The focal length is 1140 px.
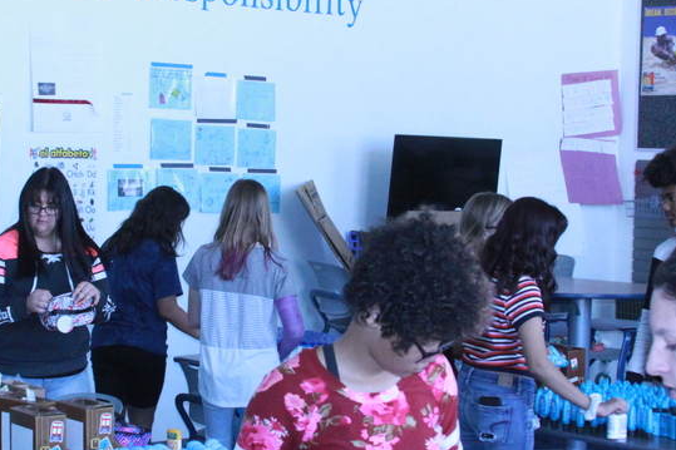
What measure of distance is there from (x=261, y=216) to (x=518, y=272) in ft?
3.56

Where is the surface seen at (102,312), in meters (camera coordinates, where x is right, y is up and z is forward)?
(-0.85, -0.32, 4.06)

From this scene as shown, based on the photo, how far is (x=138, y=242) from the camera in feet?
14.6

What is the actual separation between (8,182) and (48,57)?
65cm

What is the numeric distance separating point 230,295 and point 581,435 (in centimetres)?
138

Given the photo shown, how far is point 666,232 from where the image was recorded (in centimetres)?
793

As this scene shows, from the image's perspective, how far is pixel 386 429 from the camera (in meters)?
2.02

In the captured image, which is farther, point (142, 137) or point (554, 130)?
point (554, 130)

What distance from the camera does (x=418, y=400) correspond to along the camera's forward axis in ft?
6.82

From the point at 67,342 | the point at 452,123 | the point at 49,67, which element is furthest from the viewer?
the point at 452,123

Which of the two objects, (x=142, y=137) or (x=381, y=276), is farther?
(x=142, y=137)

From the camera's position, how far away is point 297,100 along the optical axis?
6.46 meters

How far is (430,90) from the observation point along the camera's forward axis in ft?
23.3

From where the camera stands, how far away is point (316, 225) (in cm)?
645

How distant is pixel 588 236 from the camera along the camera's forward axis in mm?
8011

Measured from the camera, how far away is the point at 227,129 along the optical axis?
20.2ft

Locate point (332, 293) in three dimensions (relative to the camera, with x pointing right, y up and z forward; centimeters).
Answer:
(-3, -39, 640)

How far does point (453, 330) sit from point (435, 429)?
0.25 meters

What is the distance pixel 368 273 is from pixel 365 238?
0.48 feet

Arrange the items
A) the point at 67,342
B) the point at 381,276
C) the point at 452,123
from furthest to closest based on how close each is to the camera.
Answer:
the point at 452,123
the point at 67,342
the point at 381,276

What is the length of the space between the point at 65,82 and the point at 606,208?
4.14 meters

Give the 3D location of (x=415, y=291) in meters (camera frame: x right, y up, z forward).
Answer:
(0.13, -0.11, 1.94)

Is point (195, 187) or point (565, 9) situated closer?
point (195, 187)
